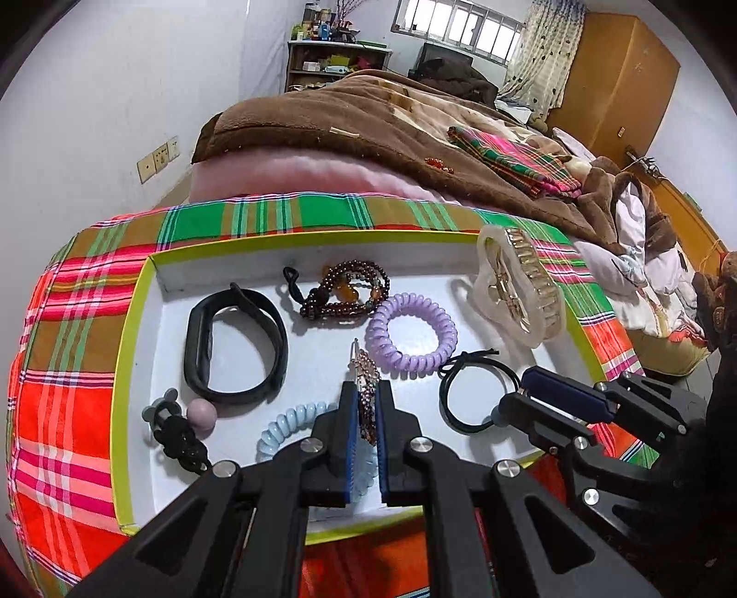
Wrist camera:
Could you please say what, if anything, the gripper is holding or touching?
A sparkly, metallic-looking hair accessory

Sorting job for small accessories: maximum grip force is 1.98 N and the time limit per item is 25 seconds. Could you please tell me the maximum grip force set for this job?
1.98 N

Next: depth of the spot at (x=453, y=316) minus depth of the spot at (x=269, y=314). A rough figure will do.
About 0.04 m further away.

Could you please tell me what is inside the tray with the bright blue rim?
The tray's rim is actually yellow-green, not blue, and it holds hair ties, bracelets and other small accessories.

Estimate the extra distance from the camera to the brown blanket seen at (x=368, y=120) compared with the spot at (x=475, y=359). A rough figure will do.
Approximately 0.22 m.

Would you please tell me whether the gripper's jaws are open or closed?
The gripper's jaws are nearly closed, with only a narrow gap between them.

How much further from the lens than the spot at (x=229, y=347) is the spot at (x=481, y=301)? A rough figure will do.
Looks like 0.05 m.

